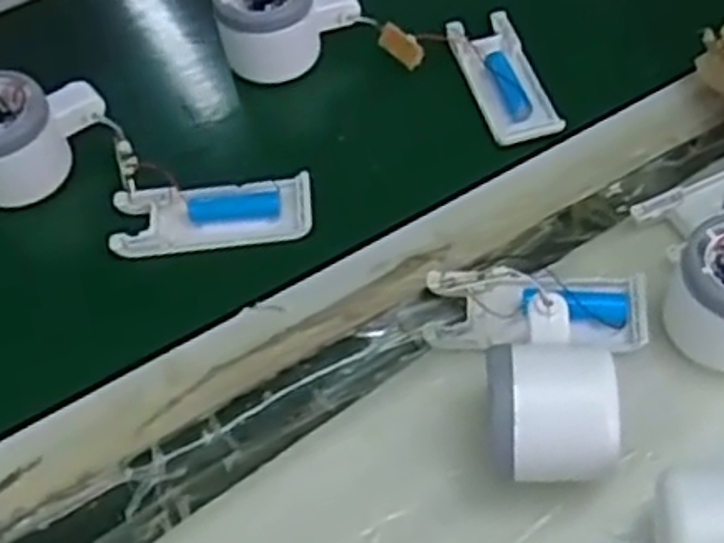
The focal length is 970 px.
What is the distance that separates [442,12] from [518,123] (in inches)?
9.71

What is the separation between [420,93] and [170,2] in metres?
0.250

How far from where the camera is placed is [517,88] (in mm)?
558

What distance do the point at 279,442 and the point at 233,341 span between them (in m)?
0.063

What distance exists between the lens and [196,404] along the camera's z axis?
46.4cm

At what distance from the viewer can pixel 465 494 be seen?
1.393 ft

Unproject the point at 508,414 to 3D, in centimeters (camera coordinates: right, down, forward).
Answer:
(6.1, 5.8, 39.0)

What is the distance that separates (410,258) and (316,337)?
70mm

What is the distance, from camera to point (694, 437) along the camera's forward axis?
0.432 meters

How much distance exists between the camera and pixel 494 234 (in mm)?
509

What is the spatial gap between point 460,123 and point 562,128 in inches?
2.42

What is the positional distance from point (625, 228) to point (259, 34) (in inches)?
9.90

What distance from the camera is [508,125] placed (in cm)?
55.0

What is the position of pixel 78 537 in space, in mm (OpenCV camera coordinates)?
(-123, 117, 441)

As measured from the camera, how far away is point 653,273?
0.461 metres

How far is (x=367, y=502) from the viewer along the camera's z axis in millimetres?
429

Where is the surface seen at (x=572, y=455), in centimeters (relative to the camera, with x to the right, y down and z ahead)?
(8.6, 7.4, 38.6)

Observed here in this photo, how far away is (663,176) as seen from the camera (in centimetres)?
51.7
